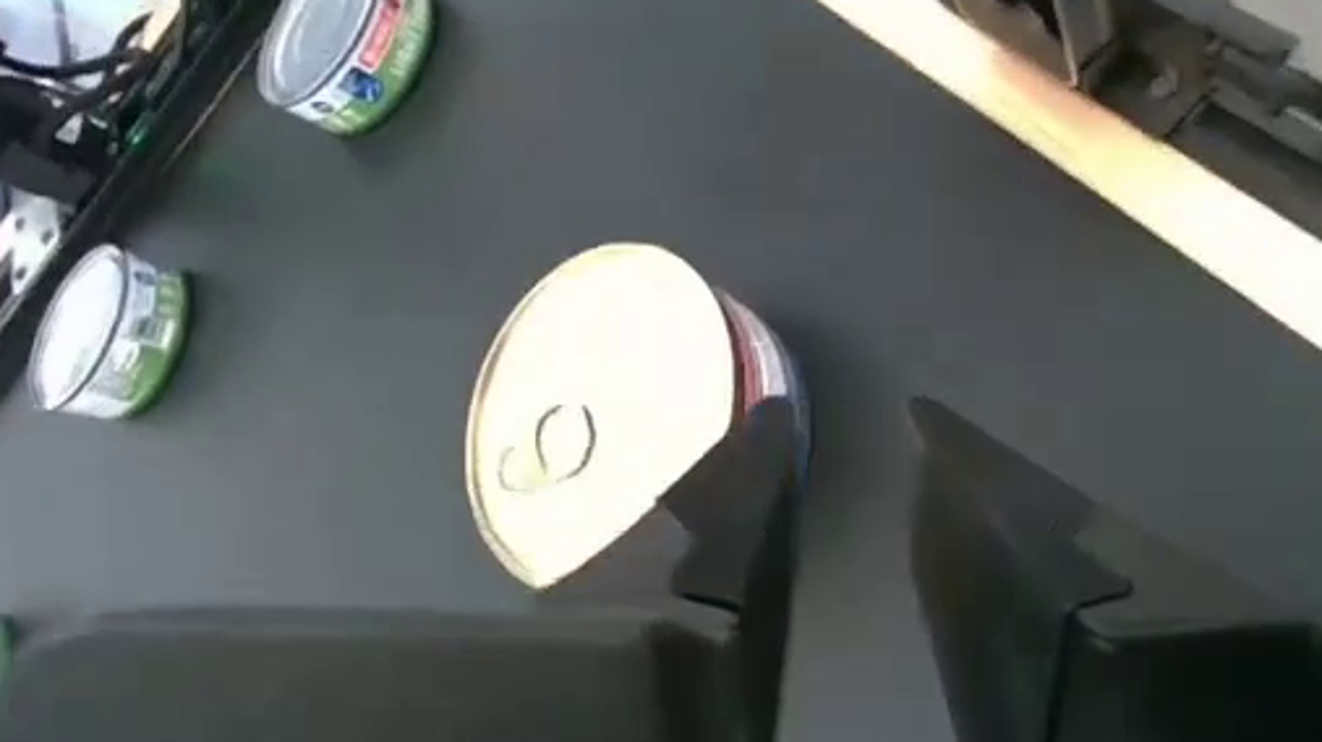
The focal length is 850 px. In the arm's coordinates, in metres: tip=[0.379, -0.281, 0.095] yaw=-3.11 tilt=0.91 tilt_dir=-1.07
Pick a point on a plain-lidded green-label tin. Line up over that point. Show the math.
Plain-lidded green-label tin: pixel (351, 37)
Where the gripper would land: (1038, 544)
Error right in the picture ≈ -0.249 m
Error up in the picture ≈ 0.224 m
Picture right, in the arm's axes = (cos(yaw), sin(yaw)) = (cos(-3.11), sin(-3.11)) = (-1.000, -0.032)
Picture up, in the arm's axes = (-sin(yaw), cos(yaw)) = (0.032, -1.000)
Move = error right · picture right + error up · picture up = -0.249 · (-1.000, -0.032) + 0.224 · (0.032, -1.000) = (0.256, -0.216) m
Target = tip + move = (0.379, -0.281) + (0.256, -0.216) = (0.635, -0.497) m
Length of the move = √(0.256² + (-0.216)²) = 0.335 m
Lined up already (within 0.02 m)? 0.335 ≥ 0.02, so no
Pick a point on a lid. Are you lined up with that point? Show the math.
Lid: pixel (604, 385)
Where the gripper would land: (1038, 544)
Error right in the picture ≈ -0.087 m
Error up in the picture ≈ 0.038 m
Picture right, in the arm's axes = (cos(yaw), sin(yaw)) = (cos(-3.11), sin(-3.11)) = (-1.000, -0.032)
Picture up, in the arm's axes = (-sin(yaw), cos(yaw)) = (0.032, -1.000)
Move = error right · picture right + error up · picture up = -0.087 · (-1.000, -0.032) + 0.038 · (0.032, -1.000) = (0.088, -0.035) m
Target = tip + move = (0.379, -0.281) + (0.088, -0.035) = (0.467, -0.316) m
Length of the move = √(0.088² + (-0.035)²) = 0.095 m
Lined up (within 0.02 m)? 0.095 ≥ 0.02, so no
